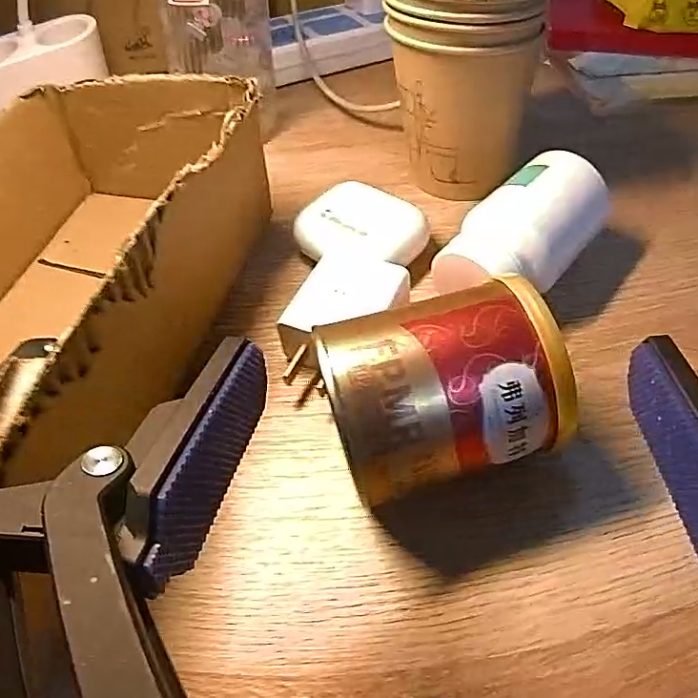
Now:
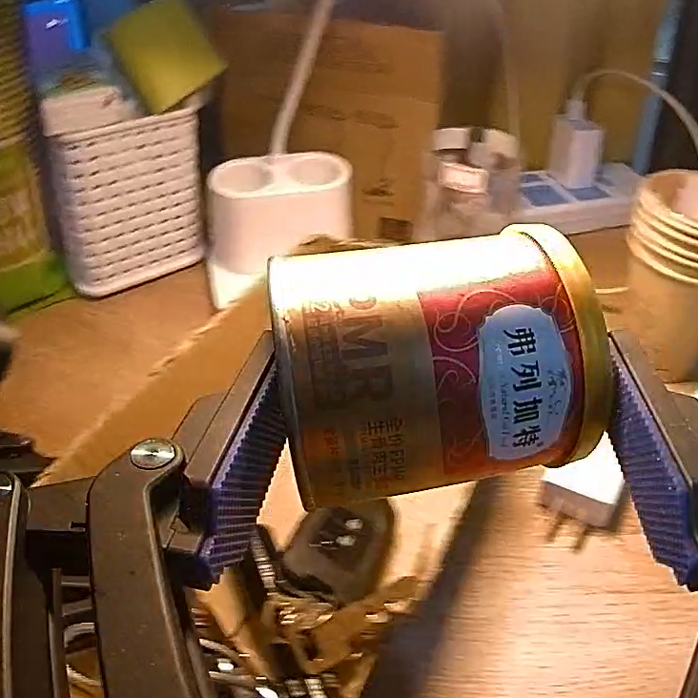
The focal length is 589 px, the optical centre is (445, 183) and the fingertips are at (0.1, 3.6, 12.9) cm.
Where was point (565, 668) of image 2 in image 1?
[313, 586]
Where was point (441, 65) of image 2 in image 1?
out of view
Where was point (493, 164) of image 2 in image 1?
out of view
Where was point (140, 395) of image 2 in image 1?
out of view
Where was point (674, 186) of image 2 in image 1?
out of view
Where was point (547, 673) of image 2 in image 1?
[288, 593]
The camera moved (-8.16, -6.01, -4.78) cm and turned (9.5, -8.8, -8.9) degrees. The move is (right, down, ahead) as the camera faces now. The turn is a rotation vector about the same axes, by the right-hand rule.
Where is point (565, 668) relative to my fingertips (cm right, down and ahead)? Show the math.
Match in image 1: (313, 586)
Lens distortion: too large to triangulate
Estimated depth ≈ 16.7 cm
Right of the camera ≈ 4.7 cm
Down from the camera ≈ 18.8 cm
From the fingertips = (right, down, depth) − fingertips = (4.7, 18.8, 16.7) − (0.1, 3.6, 12.9) = (4.6, 15.2, 3.8) cm
Between the fingers? no
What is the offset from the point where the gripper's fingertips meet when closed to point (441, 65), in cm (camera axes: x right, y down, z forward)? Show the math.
Match in image 1: out of view, so can't triangulate
Estimated depth ≈ 35.5 cm
Right of the camera = (x − centre x) × depth / focal length = (441 − 445) × 35.5 / 589 = -0.2 cm
Down from the camera = (y − centre y) × depth / focal length = (65 − 183) × 35.5 / 589 = -7.1 cm
From the fingertips = (right, down, depth) − fingertips = (-0.2, -7.1, 35.5) − (0.1, 3.6, 12.9) = (-0.3, -10.7, 22.6) cm
Between the fingers? no
